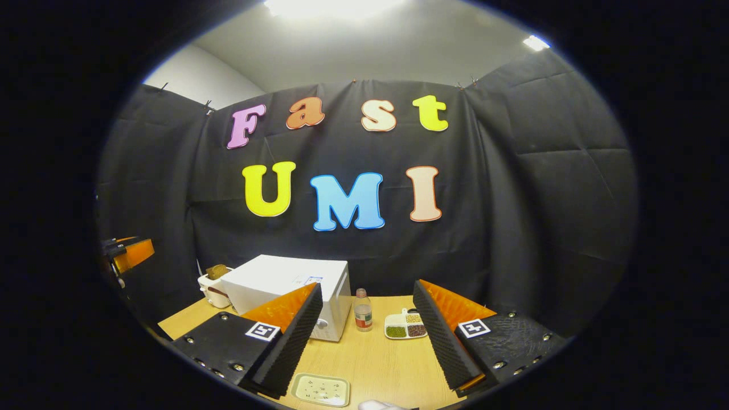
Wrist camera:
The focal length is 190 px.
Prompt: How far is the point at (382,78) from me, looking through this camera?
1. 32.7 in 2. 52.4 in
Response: 1

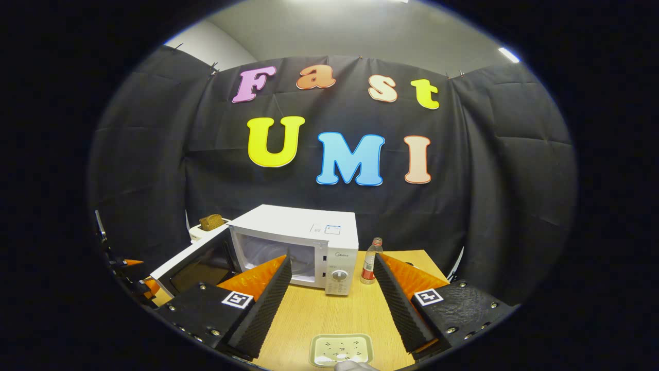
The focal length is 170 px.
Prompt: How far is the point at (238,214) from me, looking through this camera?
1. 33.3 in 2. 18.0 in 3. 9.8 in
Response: 1

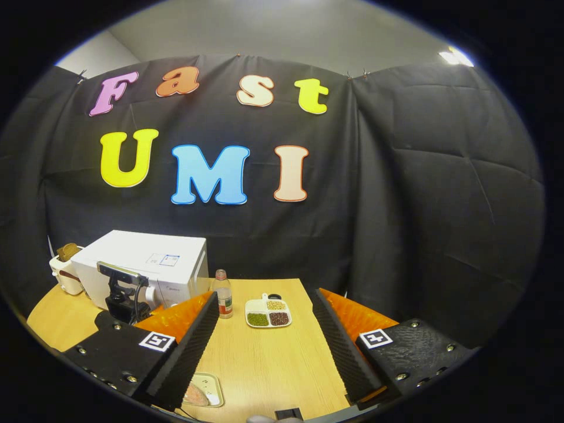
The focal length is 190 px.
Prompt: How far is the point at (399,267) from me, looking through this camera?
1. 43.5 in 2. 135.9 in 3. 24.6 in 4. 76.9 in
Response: 3

